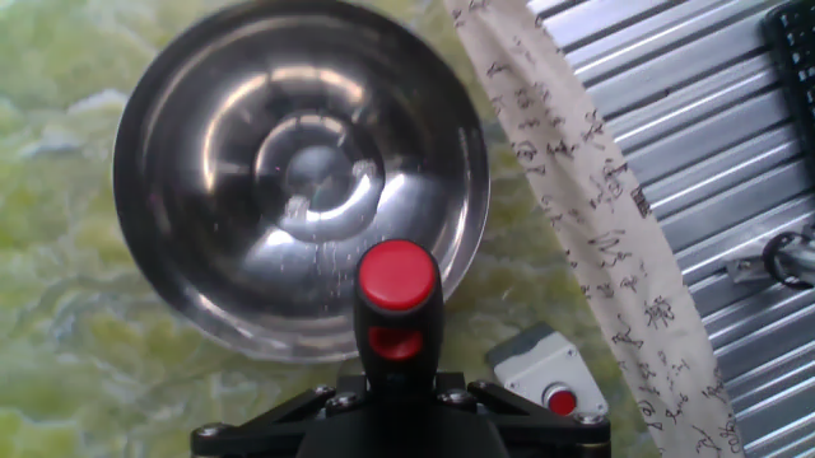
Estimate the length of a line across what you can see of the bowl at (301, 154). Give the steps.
Real size ~ 27.8 cm
Edges: (144, 273), (454, 76)
Size in the image = sqrt((454 - 144)**2 + (273 - 76)**2) = 367 px
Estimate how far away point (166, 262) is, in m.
0.450
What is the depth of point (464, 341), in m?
0.591
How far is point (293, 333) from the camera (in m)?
0.466
